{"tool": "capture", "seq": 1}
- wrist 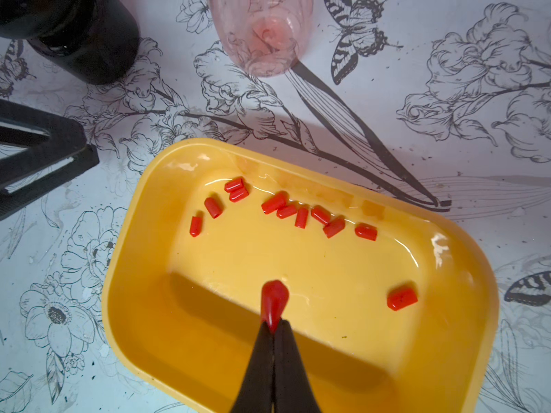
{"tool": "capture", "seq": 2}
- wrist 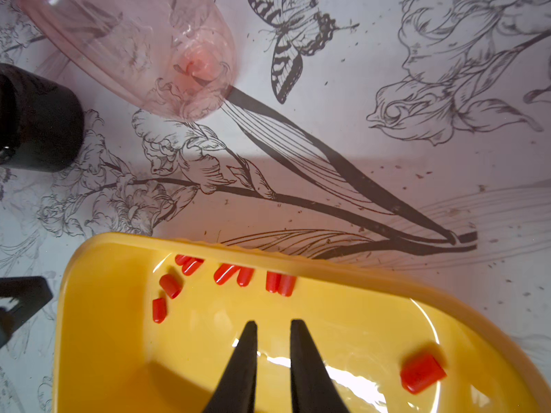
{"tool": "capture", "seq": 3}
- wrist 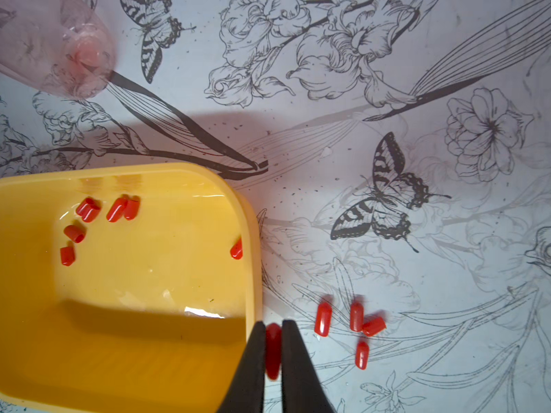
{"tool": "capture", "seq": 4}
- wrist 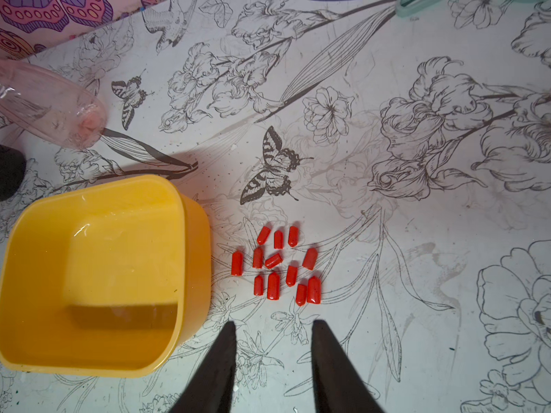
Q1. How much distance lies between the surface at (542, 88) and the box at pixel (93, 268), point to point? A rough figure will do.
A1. 52 centimeters

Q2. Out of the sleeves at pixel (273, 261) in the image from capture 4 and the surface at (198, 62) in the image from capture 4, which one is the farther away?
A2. the surface at (198, 62) in the image from capture 4

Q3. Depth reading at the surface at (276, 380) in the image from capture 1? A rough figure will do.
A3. 7 centimeters

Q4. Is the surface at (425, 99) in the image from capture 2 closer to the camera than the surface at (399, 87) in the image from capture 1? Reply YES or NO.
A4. YES

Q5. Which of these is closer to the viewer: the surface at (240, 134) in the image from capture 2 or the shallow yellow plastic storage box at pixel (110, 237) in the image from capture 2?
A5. the shallow yellow plastic storage box at pixel (110, 237) in the image from capture 2

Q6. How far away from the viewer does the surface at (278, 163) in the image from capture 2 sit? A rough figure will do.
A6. 17 centimeters

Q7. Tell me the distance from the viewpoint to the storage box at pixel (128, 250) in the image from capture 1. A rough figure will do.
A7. 18 centimeters

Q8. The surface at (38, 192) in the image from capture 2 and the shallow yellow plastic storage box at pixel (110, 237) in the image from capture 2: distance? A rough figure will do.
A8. 23 centimeters

